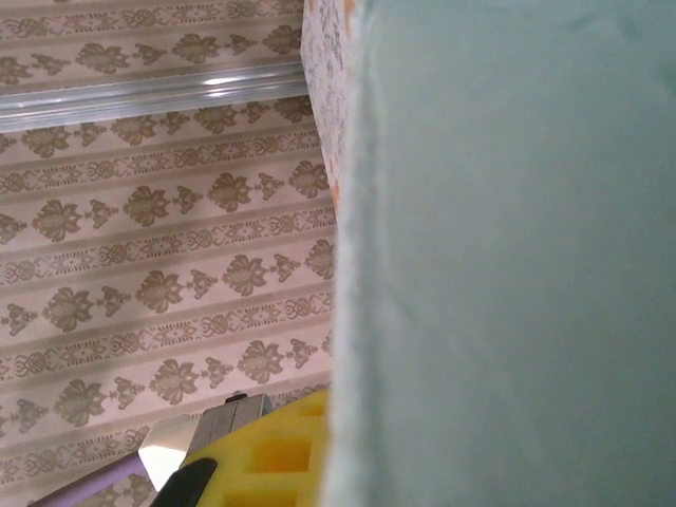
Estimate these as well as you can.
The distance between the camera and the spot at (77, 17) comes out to 20.5 inches.
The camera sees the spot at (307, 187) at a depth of 28.1 inches.
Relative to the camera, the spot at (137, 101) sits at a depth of 26.5 inches.
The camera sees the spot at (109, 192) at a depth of 26.1 inches.
